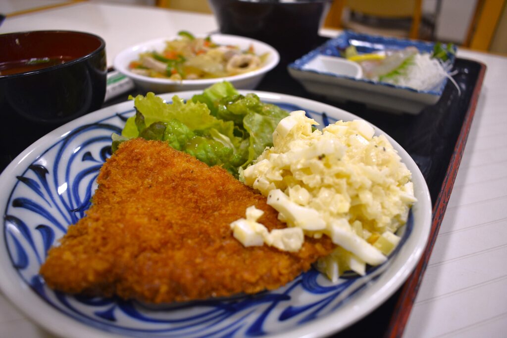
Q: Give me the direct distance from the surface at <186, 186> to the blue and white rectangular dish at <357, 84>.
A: 0.190 m
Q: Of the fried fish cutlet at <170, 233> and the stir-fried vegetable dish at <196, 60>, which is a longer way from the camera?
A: the stir-fried vegetable dish
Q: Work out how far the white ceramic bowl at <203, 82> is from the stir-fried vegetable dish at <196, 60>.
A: 0.072 m
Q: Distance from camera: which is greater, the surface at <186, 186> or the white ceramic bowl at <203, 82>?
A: the white ceramic bowl at <203, 82>
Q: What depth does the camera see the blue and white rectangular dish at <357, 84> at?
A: 0.364 m
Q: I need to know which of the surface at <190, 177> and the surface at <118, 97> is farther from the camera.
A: the surface at <118, 97>
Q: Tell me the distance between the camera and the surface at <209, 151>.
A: 0.290 m
